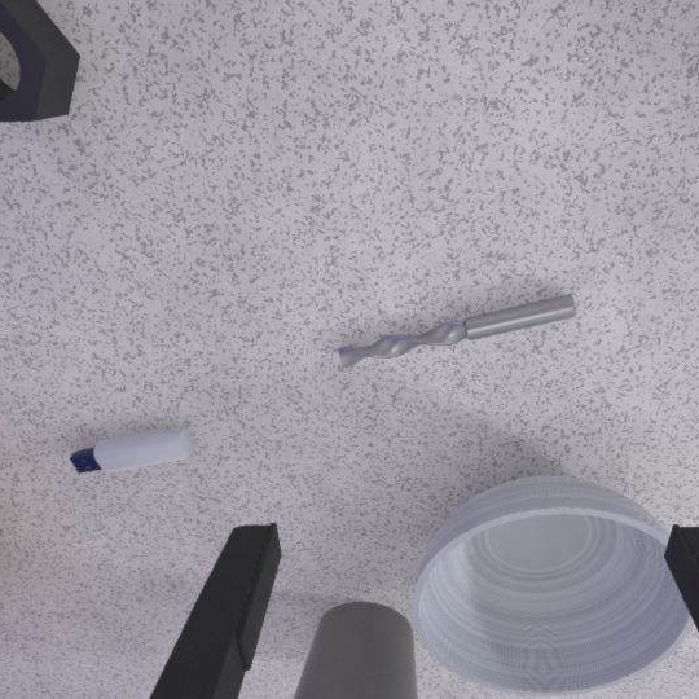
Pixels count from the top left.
Sideways distance, fingertips to the bowl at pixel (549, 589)? Give it in centimetres.
Close to 5.0 centimeters to the right.
hmm, the nut... left of my hand or right?
Left, as far as I can tell.
To get my fingers lined up with the plug, which way and how far do I move sideways? Give it in centimetres.
12.7 centimeters to the left or so.
Robot, how far are your fingertips from the drill bit? Give it in centimetres.
That's about 9.8 centimeters.
What left/right and up/down correction puts the spot at pixel (161, 105) dead ahead of the jaws? Give it in centimetres.
9.2 centimeters to the left and 6.9 centimeters up, then it's aligned.
